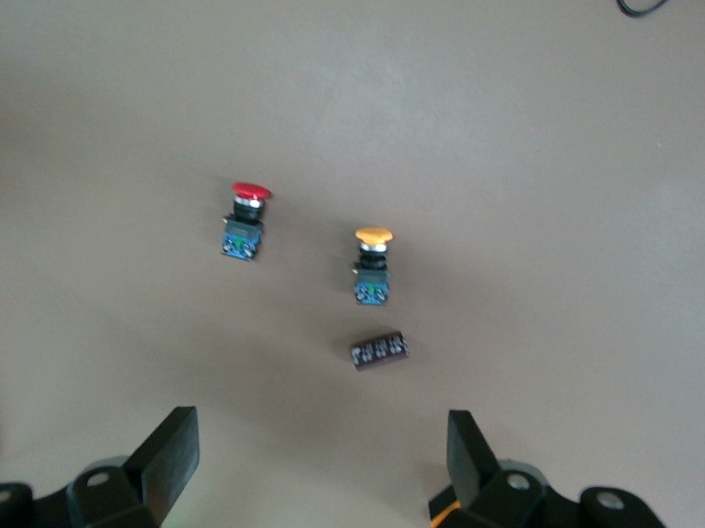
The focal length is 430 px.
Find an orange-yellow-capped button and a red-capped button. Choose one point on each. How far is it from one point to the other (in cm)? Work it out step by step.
Orange-yellow-capped button: pixel (370, 235), depth ≈ 44.5 cm
Red-capped button: pixel (248, 191), depth ≈ 43.8 cm
Difference in the image plane ≈ 13.3 cm
Depth difference = 44.5 - 43.8 = 0.7 cm
Total distance = sqrt(difference in the image plane^2 + depth difference^2) = sqrt(13.3^2 + 0.7^2) = 13.3 cm
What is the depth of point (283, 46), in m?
0.43
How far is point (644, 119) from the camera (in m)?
0.43
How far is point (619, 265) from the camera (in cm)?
46.6
